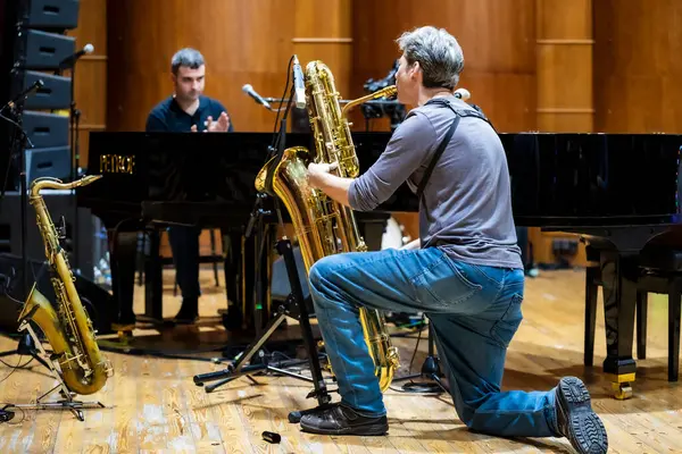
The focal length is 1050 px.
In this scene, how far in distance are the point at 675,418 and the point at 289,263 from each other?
5.47 feet

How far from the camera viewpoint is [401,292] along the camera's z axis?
3672 mm

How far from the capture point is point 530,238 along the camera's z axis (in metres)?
8.82

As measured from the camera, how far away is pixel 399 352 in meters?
5.48

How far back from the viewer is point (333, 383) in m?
4.72

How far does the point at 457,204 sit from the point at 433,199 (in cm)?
10

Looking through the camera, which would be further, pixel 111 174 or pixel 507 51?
pixel 507 51

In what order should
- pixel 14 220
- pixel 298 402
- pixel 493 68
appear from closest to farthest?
pixel 298 402 → pixel 14 220 → pixel 493 68

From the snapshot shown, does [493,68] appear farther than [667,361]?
Yes

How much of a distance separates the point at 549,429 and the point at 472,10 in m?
5.43

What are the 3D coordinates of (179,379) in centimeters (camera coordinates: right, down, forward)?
(-74, 70, 484)

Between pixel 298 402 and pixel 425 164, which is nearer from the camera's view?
pixel 425 164

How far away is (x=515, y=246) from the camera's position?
376 cm

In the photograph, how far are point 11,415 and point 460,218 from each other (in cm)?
194

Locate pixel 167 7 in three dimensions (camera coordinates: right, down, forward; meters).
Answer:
(-1.41, -1.79, 8.56)

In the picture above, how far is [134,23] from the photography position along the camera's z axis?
8625mm

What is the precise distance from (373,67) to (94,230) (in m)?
2.77

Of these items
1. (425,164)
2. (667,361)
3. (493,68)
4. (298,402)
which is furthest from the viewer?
(493,68)

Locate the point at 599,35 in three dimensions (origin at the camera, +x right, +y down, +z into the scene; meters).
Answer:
(2.23, -1.65, 9.07)

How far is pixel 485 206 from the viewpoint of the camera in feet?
12.0

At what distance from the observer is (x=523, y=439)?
383 centimetres

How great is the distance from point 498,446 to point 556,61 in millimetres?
5917

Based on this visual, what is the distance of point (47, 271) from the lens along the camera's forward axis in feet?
19.2
